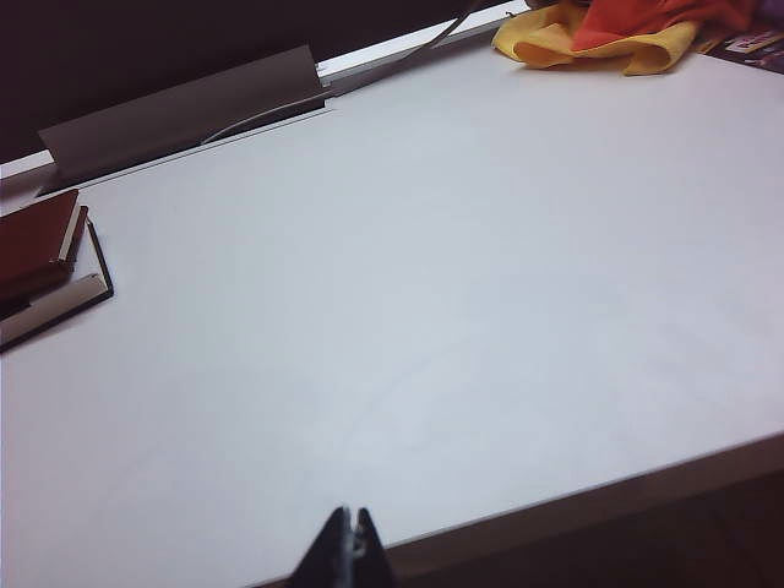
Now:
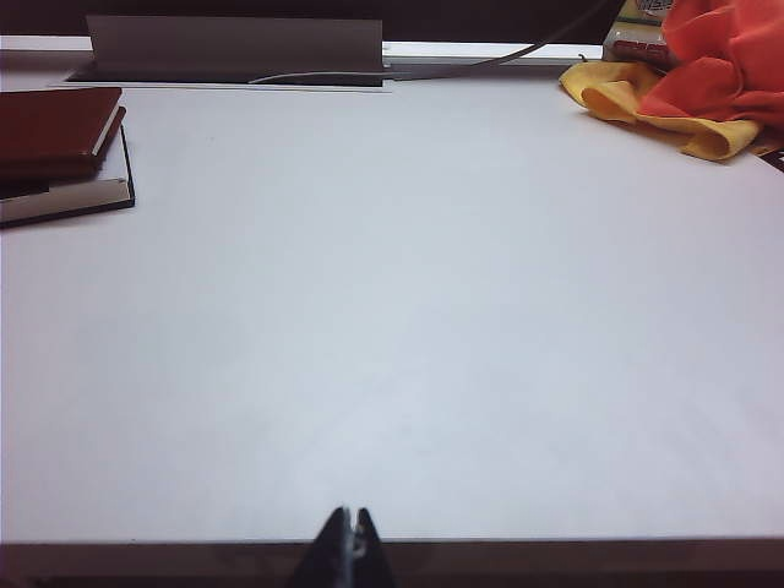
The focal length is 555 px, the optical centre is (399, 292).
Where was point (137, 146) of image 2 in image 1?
[108, 236]
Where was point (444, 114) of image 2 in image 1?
[387, 114]
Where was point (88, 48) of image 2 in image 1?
[50, 160]
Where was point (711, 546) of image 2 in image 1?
[717, 461]
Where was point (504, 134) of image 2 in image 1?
[447, 114]
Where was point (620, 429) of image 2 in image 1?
[605, 369]
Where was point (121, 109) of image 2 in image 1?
[83, 208]
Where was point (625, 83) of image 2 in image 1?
[555, 26]
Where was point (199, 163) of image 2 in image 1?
[166, 235]
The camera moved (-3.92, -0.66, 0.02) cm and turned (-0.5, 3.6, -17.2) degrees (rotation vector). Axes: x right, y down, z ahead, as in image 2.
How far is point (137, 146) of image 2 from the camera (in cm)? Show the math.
Match in image 1: (108, 236)
Lens distortion: small
Corrected for the turn = (108, 236) rotated by (0.5, -3.6, 17.2) degrees = (94, 137)
Disparity in x = 94 - 137 = -43 px
Pixels from centre = 94 - 399 = -305 px
Depth = (focal length * move right - pixels from centre * move ahead) / disparity = (555 * (-3.92) - (-305) * 0.02) / (-43) = (-2175.6 - (-6.1)) / (-43) = -2169.5 / (-43) = 50.5 cm
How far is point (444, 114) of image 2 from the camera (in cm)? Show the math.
Match in image 1: (387, 114)
Lens distortion: small
Corrected for the turn = (387, 114) rotated by (0.5, -3.6, 17.2) degrees = (407, 108)
Disparity in x = 407 - 444 = -37 px
Pixels from centre = 407 - 399 = 8 px
Depth = (focal length * move right - pixels from centre * move ahead) / disparity = (555 * (-3.92) - 8 * 0.02) / (-37) = (-2175.6 - 0.16) / (-37) = -2175.76 / (-37) = 58.8 cm
